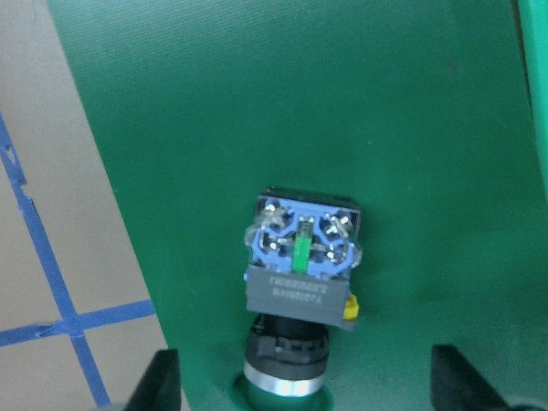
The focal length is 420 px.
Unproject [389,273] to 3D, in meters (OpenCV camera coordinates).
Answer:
(0.043, 0.025, 0.157)

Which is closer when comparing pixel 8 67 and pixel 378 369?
pixel 378 369

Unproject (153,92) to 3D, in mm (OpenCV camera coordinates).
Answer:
(-44, -41, 154)

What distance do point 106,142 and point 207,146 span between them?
3.8cm

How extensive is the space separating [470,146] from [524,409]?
3.21 inches

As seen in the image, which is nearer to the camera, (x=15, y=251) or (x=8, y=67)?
(x=8, y=67)

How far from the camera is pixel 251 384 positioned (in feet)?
0.556

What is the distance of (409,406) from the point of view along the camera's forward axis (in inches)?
6.57

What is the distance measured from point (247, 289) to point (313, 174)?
0.047m

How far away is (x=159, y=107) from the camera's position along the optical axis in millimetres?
155

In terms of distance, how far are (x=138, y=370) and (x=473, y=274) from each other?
0.661 feet

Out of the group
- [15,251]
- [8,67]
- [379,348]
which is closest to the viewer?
[379,348]

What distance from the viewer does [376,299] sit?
0.524 feet

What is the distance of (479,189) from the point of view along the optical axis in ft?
0.484

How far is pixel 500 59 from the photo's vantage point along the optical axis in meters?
0.139

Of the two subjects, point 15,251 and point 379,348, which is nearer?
point 379,348

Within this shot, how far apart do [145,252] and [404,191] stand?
0.099 m

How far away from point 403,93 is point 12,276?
245 mm

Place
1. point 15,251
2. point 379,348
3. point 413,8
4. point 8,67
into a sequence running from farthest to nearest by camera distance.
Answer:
point 15,251 → point 8,67 → point 379,348 → point 413,8

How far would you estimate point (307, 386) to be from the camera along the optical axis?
0.152 m

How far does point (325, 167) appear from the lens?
15.2 cm

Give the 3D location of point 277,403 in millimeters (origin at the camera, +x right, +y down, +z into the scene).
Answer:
(1, 80, 171)

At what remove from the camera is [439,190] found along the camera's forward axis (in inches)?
5.88
